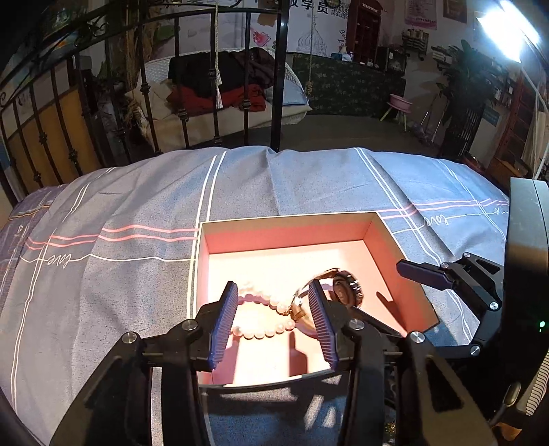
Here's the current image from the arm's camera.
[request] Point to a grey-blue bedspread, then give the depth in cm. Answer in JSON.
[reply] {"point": [137, 213], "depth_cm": 24.1}
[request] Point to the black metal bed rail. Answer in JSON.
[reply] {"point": [278, 77]}
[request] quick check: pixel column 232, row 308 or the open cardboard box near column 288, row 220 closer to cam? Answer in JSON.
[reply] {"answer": "pixel column 232, row 308"}
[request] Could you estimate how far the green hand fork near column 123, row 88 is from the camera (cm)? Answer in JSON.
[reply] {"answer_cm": null}
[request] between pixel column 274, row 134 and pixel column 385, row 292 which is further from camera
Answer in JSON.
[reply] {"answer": "pixel column 274, row 134"}
